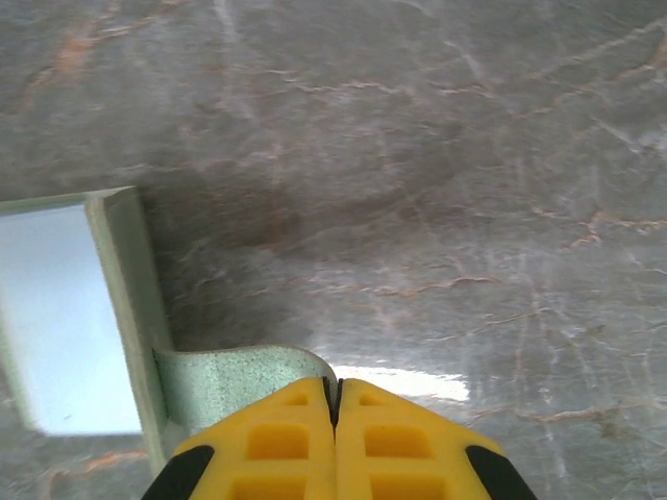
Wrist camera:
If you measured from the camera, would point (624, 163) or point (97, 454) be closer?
Going with point (624, 163).
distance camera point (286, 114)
About 140 millimetres from the camera.
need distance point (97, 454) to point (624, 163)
Around 248 millimetres.
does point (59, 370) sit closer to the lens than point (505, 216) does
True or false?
False.
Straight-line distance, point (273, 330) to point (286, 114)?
Around 81 millimetres, point to point.
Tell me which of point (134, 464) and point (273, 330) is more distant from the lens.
Point (134, 464) is further.
